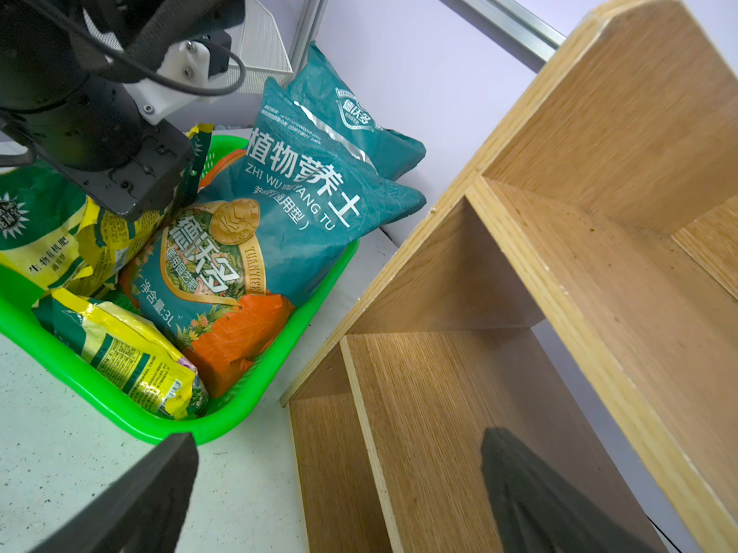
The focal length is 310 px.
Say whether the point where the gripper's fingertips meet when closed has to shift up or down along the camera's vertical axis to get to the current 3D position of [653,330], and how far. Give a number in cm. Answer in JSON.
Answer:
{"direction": "up", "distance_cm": 2.8}

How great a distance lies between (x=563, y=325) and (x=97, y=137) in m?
0.26

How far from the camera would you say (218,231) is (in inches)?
11.40

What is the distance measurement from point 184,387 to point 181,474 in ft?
0.62

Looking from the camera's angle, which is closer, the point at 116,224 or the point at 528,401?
the point at 116,224

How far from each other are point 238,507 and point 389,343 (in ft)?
0.70

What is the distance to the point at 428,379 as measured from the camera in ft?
0.90

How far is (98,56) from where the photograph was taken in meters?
0.13

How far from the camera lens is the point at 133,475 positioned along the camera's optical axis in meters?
0.07

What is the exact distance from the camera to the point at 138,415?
0.21 metres

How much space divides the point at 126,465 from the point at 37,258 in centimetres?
18.9

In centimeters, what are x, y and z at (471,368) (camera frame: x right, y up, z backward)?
(9.5, -8.2, -30.9)

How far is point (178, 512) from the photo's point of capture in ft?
0.28

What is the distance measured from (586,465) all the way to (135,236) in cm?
46.7

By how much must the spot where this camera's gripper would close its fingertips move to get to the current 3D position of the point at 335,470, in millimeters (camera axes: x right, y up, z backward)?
(-29, -149, -246)

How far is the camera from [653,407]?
105mm

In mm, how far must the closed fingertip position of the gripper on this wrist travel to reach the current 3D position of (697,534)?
100

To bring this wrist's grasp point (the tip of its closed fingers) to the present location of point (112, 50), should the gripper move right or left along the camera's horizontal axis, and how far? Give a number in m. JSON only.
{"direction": "left", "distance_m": 0.113}

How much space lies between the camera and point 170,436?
85mm

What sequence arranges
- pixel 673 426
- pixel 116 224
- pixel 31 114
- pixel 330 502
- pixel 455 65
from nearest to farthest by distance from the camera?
pixel 673 426 < pixel 31 114 < pixel 116 224 < pixel 330 502 < pixel 455 65

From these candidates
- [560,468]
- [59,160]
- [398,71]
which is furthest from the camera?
[398,71]

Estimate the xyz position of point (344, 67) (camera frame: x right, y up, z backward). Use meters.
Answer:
(-0.054, 0.407, -0.640)

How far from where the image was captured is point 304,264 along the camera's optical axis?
0.30 m

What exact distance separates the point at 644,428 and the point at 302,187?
0.28 m

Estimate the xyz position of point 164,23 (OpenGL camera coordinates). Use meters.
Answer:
(-0.097, 0.112, -0.135)

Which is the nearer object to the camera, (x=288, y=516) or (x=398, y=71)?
(x=288, y=516)

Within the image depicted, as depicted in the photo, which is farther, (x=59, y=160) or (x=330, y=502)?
(x=330, y=502)
